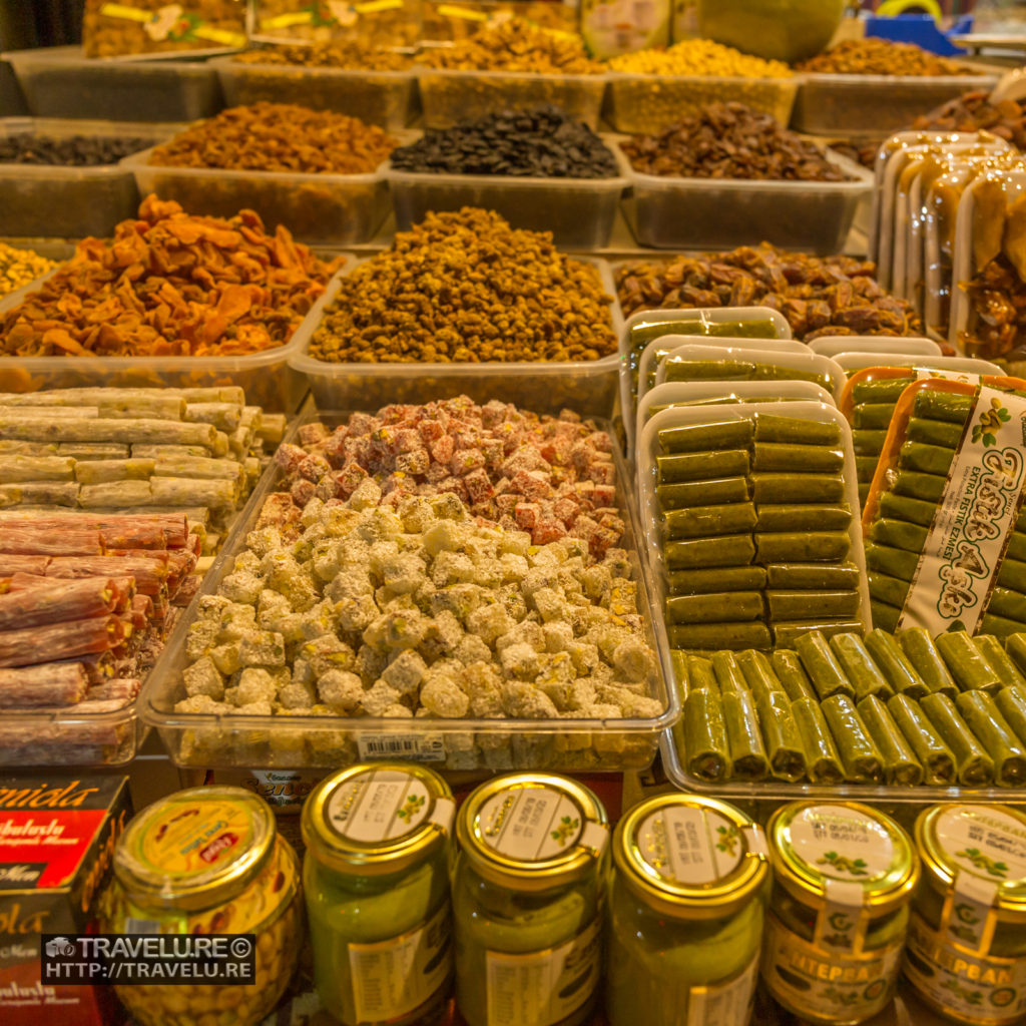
### Which is nearest the camera out of the gold metal lid at column 690, row 856 and the plastic packaging tray at column 405, row 733? Answer in a sentence.
The gold metal lid is closer to the camera.

### How far is the jar label at column 826, row 976 from where the picture was taken? Tell me briefly.
Estimated at 53.2 cm.

### Could you estimate how far pixel column 745, row 848 is from the camera? Tell me briefly.
Close to 52.2 cm.

